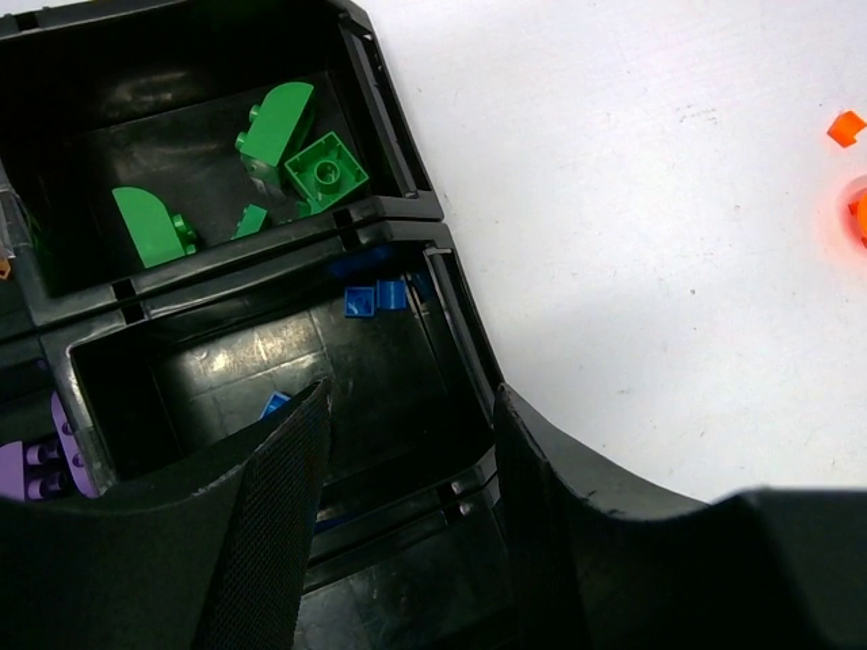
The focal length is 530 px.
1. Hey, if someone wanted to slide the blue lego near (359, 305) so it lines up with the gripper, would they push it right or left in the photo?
right
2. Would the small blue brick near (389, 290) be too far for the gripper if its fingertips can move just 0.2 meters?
Nope
